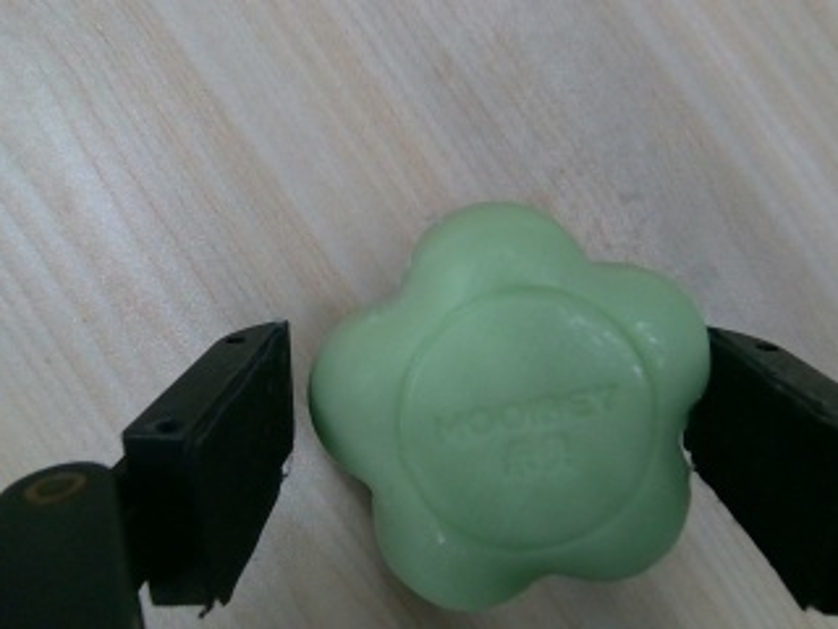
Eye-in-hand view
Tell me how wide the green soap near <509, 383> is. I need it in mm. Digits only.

58

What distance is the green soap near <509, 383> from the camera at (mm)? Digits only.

82

